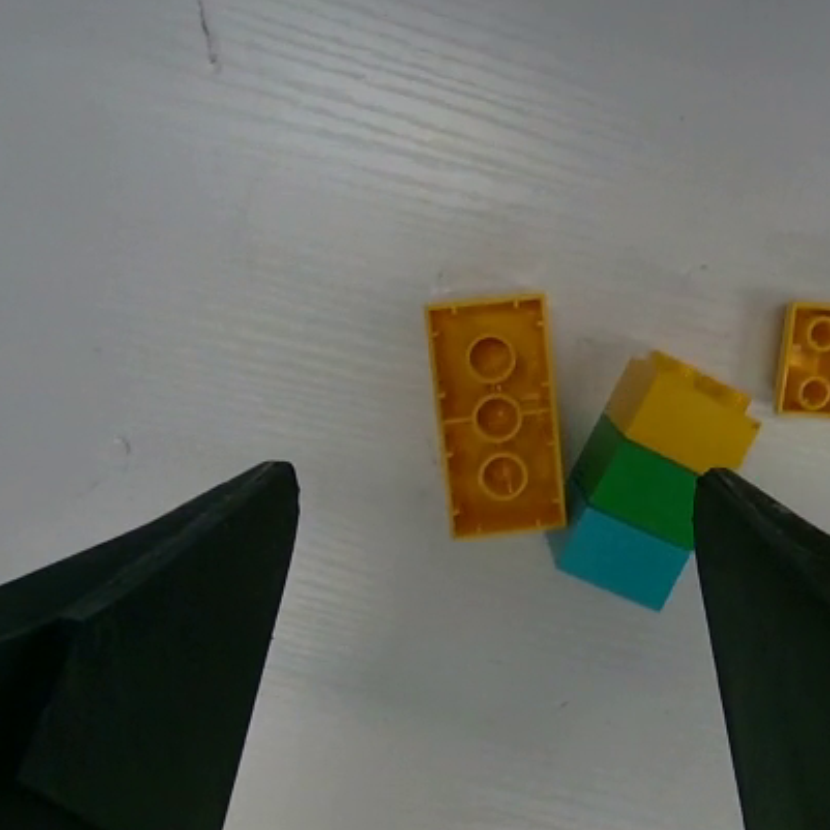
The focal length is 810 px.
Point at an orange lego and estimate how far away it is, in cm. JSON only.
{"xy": [493, 375], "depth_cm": 21.1}
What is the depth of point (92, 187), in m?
0.22
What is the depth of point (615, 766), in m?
0.26
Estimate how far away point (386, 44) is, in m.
0.22
